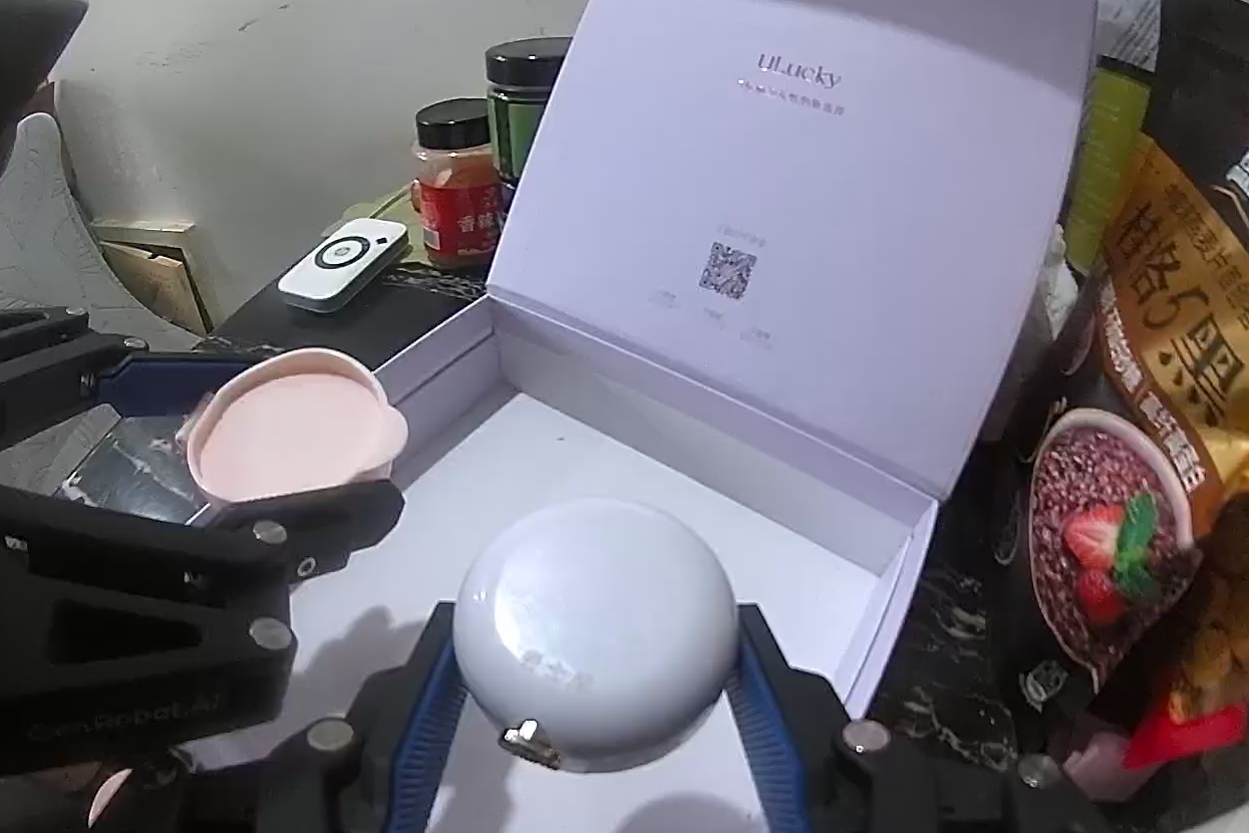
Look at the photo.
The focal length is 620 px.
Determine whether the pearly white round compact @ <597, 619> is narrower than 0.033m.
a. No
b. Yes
a

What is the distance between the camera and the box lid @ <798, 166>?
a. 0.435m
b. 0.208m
b

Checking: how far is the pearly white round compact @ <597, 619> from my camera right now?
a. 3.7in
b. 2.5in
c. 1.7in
a

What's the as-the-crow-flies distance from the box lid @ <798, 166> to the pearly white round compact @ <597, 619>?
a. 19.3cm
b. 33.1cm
a

